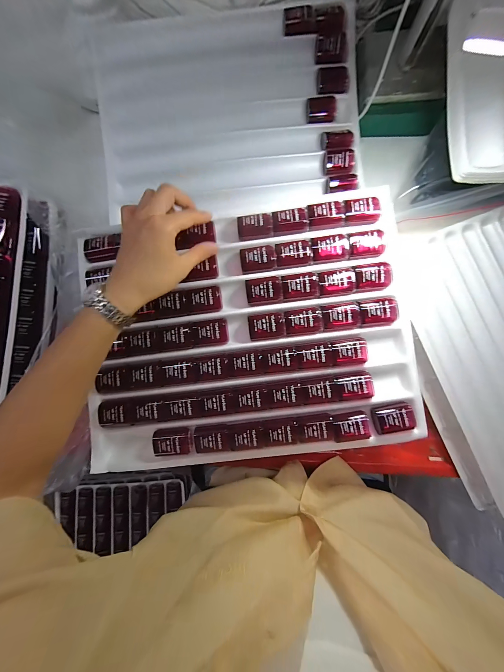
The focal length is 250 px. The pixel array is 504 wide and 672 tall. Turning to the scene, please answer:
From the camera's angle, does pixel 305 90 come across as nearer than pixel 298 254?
No

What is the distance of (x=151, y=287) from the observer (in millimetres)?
242

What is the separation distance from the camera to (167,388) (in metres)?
0.292

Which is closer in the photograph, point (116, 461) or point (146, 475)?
point (116, 461)

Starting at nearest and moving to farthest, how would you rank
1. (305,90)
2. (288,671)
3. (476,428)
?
(288,671) → (476,428) → (305,90)

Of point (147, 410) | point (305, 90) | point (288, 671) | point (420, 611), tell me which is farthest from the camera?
point (305, 90)

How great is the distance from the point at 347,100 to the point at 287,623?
602mm

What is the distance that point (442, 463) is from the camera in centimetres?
37.1

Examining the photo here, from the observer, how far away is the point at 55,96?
0.428 meters

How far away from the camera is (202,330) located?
0.962ft

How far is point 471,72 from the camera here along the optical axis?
278 millimetres

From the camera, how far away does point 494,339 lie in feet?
1.138

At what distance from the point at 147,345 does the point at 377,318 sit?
27.4cm

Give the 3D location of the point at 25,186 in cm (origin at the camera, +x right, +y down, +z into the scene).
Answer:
(-31.9, -21.0, 34.7)

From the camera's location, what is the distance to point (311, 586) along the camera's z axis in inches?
7.18

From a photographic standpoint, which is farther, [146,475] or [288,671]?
[146,475]

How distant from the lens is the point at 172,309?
299 mm

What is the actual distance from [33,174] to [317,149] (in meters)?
0.421

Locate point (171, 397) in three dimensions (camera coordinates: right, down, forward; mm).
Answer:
(-95, 72, 290)

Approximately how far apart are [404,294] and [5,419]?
1.542 feet

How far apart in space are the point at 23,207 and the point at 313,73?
1.554 ft

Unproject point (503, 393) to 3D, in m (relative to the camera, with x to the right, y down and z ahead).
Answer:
(0.347, 0.080, 0.340)

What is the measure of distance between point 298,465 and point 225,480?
0.115 metres
